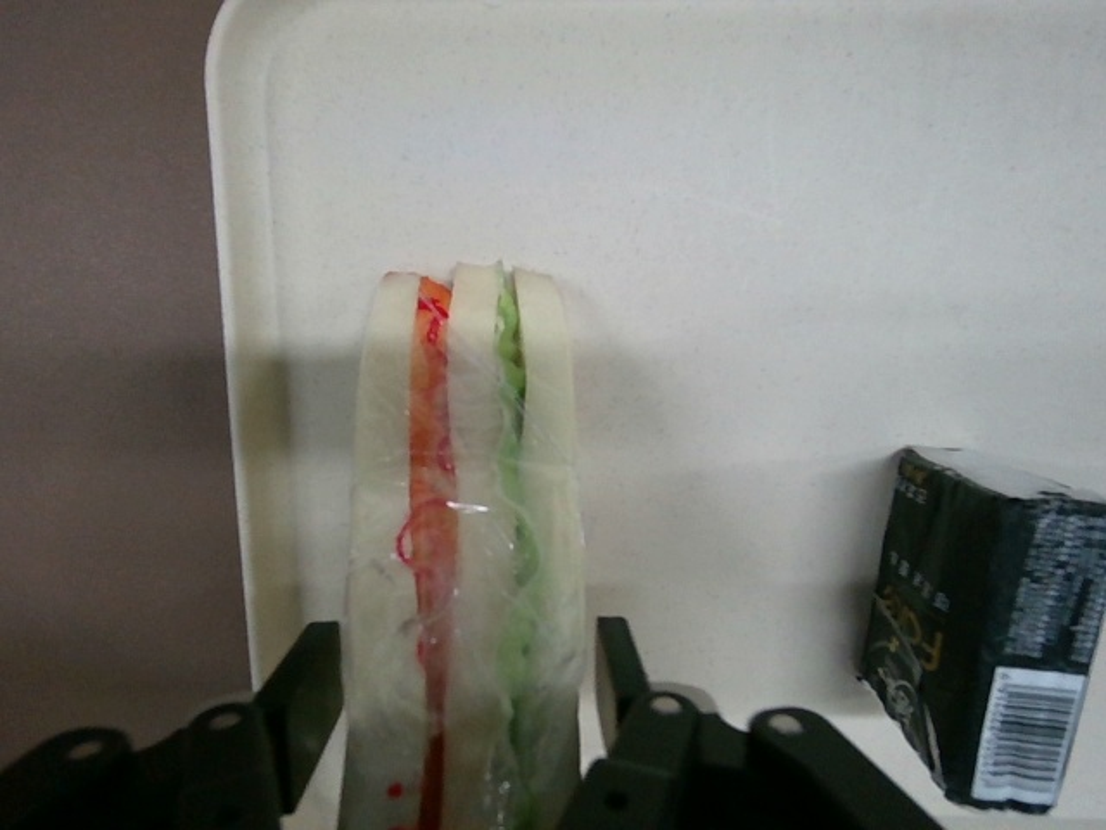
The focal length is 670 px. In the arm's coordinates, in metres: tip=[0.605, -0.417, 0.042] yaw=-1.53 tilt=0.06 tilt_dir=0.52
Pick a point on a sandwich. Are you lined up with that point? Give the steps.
Sandwich: at (462, 644)
Where the gripper would land: (508, 638)
Error right in the picture ≈ -0.005 m
Error up in the picture ≈ 0.014 m
Picture right, in the arm's axes = (cos(yaw), sin(yaw)) = (cos(-1.53), sin(-1.53)) = (0.041, -0.999)
Picture up, in the arm's axes = (-sin(yaw), cos(yaw)) = (0.999, 0.041)
Move = error right · picture right + error up · picture up = -0.005 · (0.041, -0.999) + 0.014 · (0.999, 0.041) = (0.014, 0.006) m
Target = tip + move = (0.605, -0.417) + (0.014, 0.006) = (0.619, -0.411) m
Length of the move = √(0.014² + 0.006²) = 0.015 m
Lined up (within 0.02 m)? 0.015 < 0.02, so yes
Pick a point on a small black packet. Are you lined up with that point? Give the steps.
Small black packet: at (989, 604)
Where the gripper would land: (508, 638)
Error right in the picture ≈ 0.107 m
Error up in the picture ≈ 0.013 m
Picture right, in the arm's axes = (cos(yaw), sin(yaw)) = (cos(-1.53), sin(-1.53)) = (0.041, -0.999)
Picture up, in the arm's axes = (-sin(yaw), cos(yaw)) = (0.999, 0.041)
Move = error right · picture right + error up · picture up = 0.107 · (0.041, -0.999) + 0.013 · (0.999, 0.041) = (0.017, -0.106) m
Target = tip + move = (0.605, -0.417) + (0.017, -0.106) = (0.622, -0.523) m
Length of the move = √(0.017² + (-0.106)²) = 0.107 m
Lined up (within 0.02 m)? 0.107 ≥ 0.02, so no
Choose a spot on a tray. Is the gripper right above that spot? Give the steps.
Tray: at (816, 220)
Where the gripper would land: (508, 638)
Error right in the picture ≈ 0.084 m
Error up in the picture ≈ 0.104 m
Picture right, in the arm's axes = (cos(yaw), sin(yaw)) = (cos(-1.53), sin(-1.53)) = (0.041, -0.999)
Picture up, in the arm's axes = (-sin(yaw), cos(yaw)) = (0.999, 0.041)
Move = error right · picture right + error up · picture up = 0.084 · (0.041, -0.999) + 0.104 · (0.999, 0.041) = (0.107, -0.080) m
Target = tip + move = (0.605, -0.417) + (0.107, -0.080) = (0.712, -0.497) m
Length of the move = √(0.107² + (-0.080)²) = 0.134 m
Lined up (within 0.02 m)? 0.134 ≥ 0.02, so no
